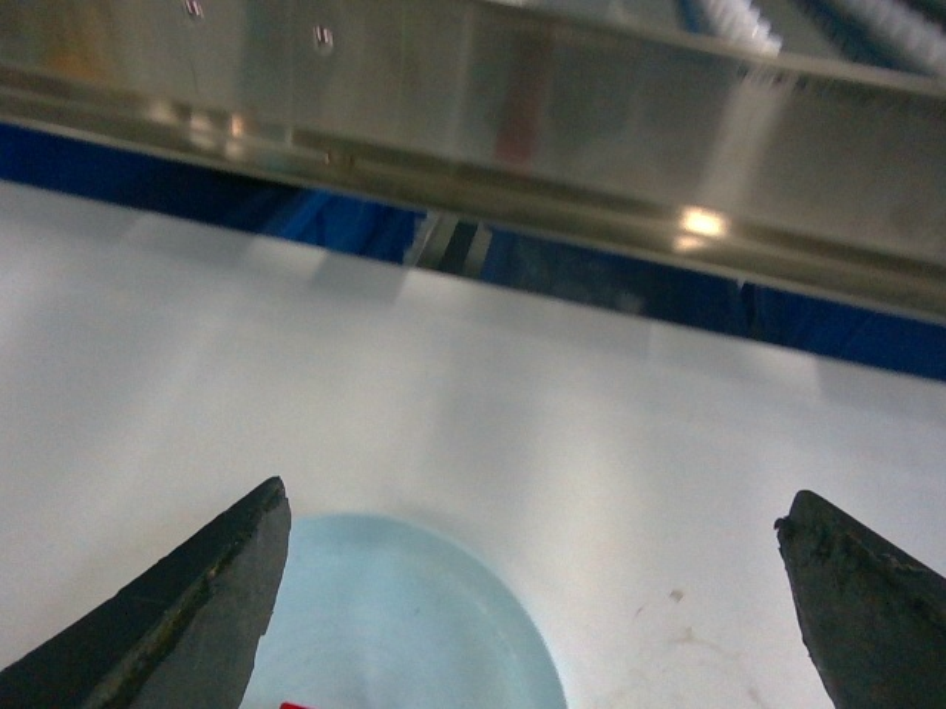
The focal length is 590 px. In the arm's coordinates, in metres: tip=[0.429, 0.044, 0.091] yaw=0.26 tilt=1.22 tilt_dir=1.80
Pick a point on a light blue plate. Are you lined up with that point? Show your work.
Light blue plate: pixel (389, 619)
Where the gripper would land if lowered straight down: (465, 700)
Error right in the image ≈ -0.034 m
Error up in the image ≈ 0.030 m
Image right, in the arm's axes = (cos(yaw), sin(yaw)) = (cos(0.26), sin(0.26)) = (0.966, 0.257)
Image up, in the arm's axes = (-sin(yaw), cos(yaw)) = (-0.257, 0.966)
Move = error right * image right + error up * image up = -0.034 * (0.966, 0.257) + 0.030 * (-0.257, 0.966) = (-0.041, 0.020) m
Goal = tip + move = (0.429, 0.044) + (-0.041, 0.020) = (0.388, 0.064) m
Length of the move = sqrt((-0.041)^2 + 0.020^2) = 0.046 m
Lined up (within 0.02 m)? 0.046 >= 0.02, so no
